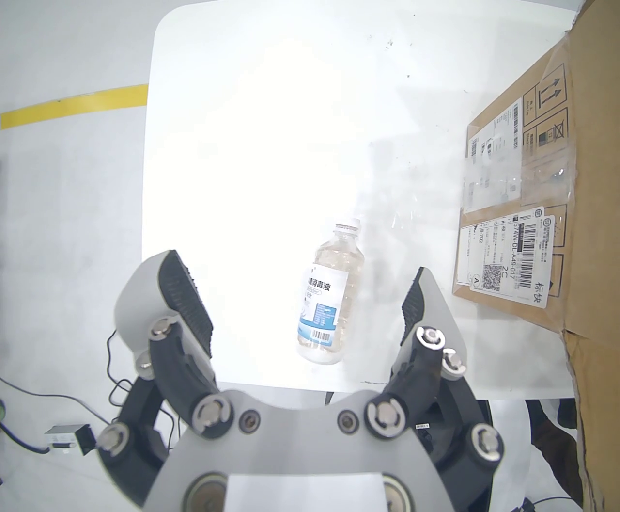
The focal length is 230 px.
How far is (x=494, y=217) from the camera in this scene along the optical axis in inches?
9.48

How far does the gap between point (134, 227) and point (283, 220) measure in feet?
3.200

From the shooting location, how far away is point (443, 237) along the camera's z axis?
1.044ft

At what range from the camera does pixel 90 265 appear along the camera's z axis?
40.23 inches

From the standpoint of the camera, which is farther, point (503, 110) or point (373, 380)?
point (373, 380)

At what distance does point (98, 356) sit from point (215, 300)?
1.128 meters

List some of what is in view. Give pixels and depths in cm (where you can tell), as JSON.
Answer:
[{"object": "white table", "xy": [271, 121], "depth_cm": 34.0}, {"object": "open cardboard box", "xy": [537, 204], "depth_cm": 18.2}, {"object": "clear bottle", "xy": [331, 296]}]

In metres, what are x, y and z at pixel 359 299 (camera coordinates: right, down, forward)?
(0.084, 0.059, 0.333)

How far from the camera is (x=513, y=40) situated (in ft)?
0.971

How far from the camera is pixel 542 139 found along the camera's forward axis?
0.586 ft

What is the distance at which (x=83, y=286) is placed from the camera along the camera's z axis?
3.365 ft

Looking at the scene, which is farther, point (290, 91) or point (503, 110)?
point (290, 91)

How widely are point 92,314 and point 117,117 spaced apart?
0.922m

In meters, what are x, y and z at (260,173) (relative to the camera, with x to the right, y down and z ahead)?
(-0.060, -0.126, 0.343)

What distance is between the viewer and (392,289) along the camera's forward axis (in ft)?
1.076

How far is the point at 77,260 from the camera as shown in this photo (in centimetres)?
102.7

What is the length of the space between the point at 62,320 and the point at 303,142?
4.675 ft

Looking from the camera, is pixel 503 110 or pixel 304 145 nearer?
pixel 503 110
